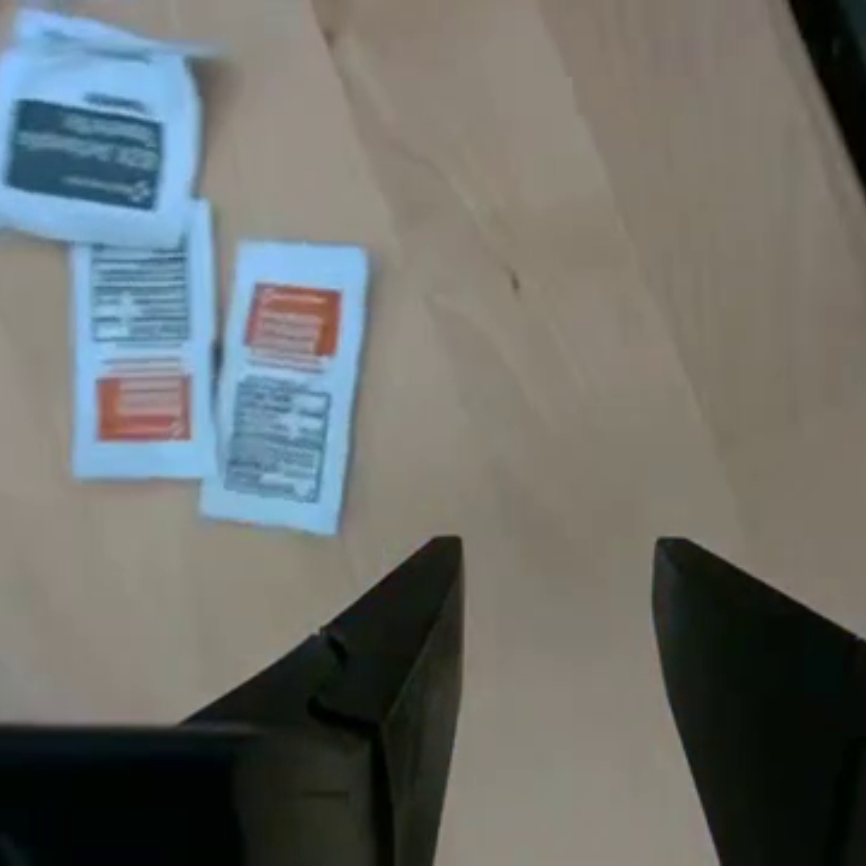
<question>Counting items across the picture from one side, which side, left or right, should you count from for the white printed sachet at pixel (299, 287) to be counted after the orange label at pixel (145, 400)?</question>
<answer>Left.</answer>
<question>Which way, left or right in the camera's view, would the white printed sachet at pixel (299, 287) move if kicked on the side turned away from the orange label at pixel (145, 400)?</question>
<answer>Left.</answer>
